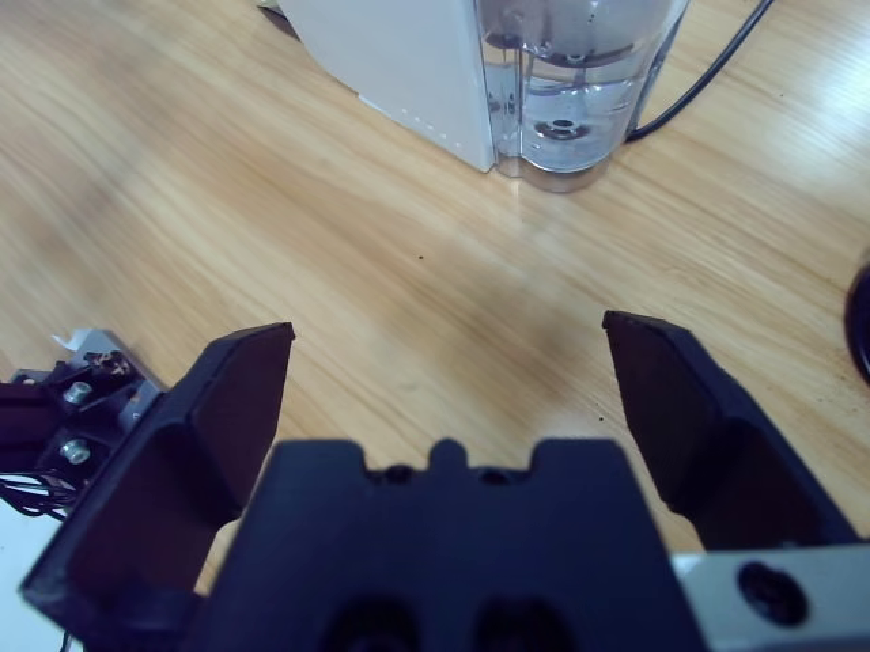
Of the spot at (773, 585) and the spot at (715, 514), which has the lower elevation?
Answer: The spot at (715, 514)
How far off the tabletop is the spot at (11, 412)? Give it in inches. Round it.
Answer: ~3 inches
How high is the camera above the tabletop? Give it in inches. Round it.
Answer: ~11 inches
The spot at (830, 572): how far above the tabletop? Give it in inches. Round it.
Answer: ~8 inches
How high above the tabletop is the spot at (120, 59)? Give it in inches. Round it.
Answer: ~0 inches
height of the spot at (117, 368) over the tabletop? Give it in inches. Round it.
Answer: ~1 inch
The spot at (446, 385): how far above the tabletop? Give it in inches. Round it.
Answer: ~0 inches
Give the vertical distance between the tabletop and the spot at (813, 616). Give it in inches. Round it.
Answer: ~8 inches
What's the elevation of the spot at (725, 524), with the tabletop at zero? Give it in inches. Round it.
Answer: ~7 inches
